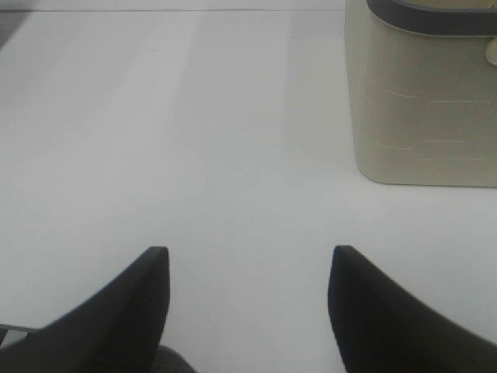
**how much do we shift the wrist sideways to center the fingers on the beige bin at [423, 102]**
Looks like 6.0 inches to the right.

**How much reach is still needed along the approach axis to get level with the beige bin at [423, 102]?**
8.8 inches in the pointing direction.

